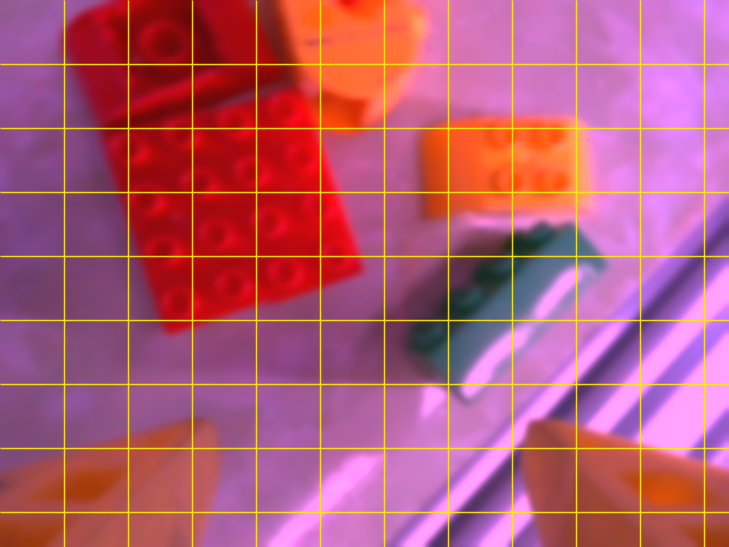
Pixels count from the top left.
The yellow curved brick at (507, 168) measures 31 mm across.
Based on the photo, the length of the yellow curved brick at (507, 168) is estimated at 61 mm.
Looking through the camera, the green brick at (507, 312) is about 136 mm away.
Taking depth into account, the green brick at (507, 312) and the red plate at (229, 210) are 90 mm apart.
